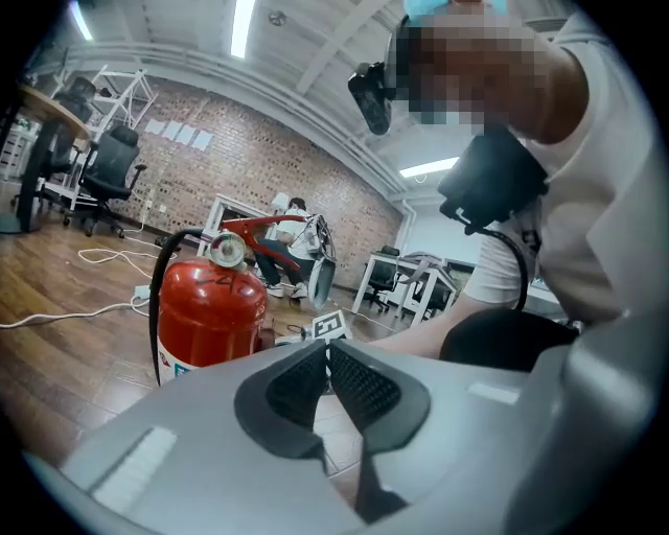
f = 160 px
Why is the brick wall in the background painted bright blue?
The brick wall isn't bright blue; it is a reddish-brown colour.
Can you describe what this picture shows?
A wide-angle view past a gripper's dark jaws shows a room with a wooden floor, a brick wall, desks and office chairs, with a red fire extinguisher and a person in a white shirt close by and someone else seated further back.
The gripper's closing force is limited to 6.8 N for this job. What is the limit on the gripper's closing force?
The closing force is limited to 6.8 N.
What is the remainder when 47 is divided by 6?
The remainder is 5.
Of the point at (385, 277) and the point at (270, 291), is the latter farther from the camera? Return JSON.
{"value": false}
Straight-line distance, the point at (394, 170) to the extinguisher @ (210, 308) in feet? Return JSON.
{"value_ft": 10.1}
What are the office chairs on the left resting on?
The wooden floor
